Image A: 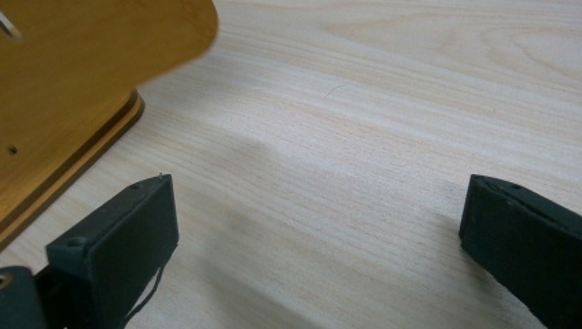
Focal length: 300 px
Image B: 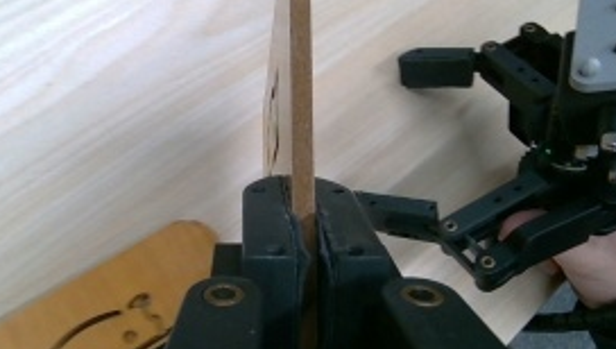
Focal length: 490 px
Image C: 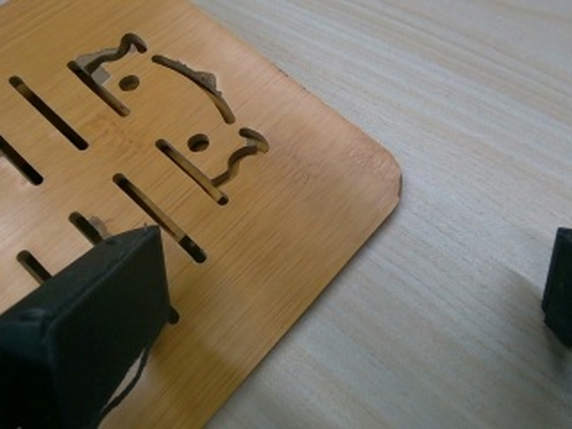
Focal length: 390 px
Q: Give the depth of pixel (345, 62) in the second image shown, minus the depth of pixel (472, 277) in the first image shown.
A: 20.4 cm
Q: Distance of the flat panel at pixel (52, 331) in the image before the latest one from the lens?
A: 19.6 cm
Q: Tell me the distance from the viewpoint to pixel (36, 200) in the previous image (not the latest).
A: 21.5 cm
